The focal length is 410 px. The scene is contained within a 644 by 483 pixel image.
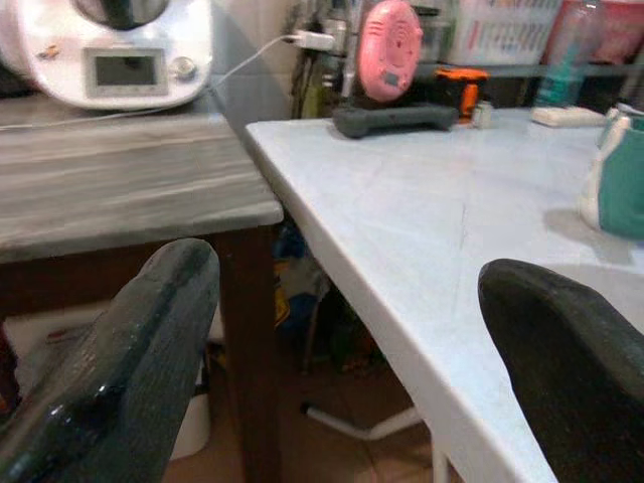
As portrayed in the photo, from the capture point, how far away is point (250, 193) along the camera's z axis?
1.380 ft

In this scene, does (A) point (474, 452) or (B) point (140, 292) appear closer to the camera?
(B) point (140, 292)

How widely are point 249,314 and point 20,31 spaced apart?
0.577 m

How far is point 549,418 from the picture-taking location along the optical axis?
0.076m

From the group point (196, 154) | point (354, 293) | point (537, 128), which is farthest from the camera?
point (537, 128)

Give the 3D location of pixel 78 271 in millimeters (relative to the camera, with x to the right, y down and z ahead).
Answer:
(-217, 25, 358)

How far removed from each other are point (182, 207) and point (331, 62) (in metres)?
0.493

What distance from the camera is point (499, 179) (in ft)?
1.599

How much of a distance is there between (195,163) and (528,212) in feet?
1.223

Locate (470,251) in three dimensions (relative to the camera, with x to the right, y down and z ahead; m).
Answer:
(0.120, 0.007, 0.341)

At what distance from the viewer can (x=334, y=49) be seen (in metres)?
0.745

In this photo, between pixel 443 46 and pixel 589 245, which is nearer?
pixel 589 245

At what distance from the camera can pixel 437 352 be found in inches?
9.55

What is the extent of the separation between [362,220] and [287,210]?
0.372 feet

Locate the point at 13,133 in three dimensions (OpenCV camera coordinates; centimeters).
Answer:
(-43.8, -15.3, 57.2)

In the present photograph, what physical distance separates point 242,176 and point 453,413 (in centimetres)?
33.6

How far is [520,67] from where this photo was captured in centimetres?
81.4

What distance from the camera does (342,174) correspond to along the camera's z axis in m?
0.484

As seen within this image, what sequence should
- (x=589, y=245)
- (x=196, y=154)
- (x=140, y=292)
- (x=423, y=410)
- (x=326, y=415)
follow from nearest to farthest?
(x=140, y=292) < (x=423, y=410) < (x=589, y=245) < (x=196, y=154) < (x=326, y=415)

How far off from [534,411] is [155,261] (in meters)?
0.082

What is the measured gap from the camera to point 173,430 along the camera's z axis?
0.246ft

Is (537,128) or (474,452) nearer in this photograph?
(474,452)

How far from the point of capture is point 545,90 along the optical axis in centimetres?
81.3
